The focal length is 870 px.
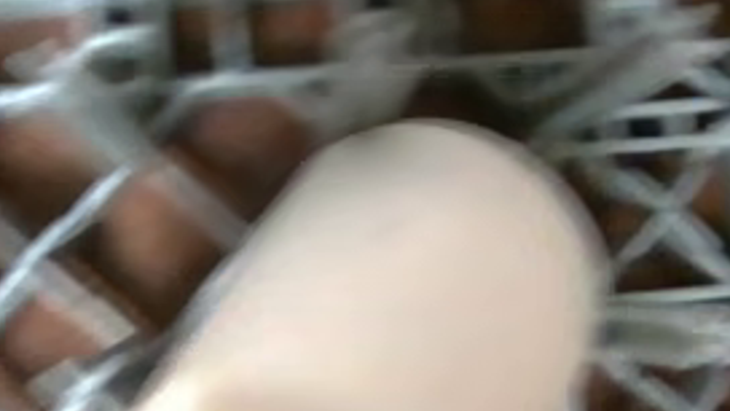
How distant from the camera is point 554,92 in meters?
0.208

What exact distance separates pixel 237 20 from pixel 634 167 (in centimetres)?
11.2

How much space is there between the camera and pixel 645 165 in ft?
0.766

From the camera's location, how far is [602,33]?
24.1cm

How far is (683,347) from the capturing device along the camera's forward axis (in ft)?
0.502

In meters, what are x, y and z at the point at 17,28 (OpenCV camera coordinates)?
(-0.092, -0.047, 0.228)

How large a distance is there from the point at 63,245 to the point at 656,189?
152 mm

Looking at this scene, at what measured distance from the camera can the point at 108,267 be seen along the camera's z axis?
224 mm

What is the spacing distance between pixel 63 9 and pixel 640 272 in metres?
0.166

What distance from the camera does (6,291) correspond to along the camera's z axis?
208 mm

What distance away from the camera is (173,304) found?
0.225 meters

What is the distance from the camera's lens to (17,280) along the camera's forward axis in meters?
0.208

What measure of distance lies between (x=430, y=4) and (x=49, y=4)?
10.0 centimetres

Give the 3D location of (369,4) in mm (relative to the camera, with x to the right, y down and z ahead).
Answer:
(1, -54, 236)

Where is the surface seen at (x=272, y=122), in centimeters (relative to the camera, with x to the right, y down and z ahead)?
(-2.5, -2.2, 23.1)

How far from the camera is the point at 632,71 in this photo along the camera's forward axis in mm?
169
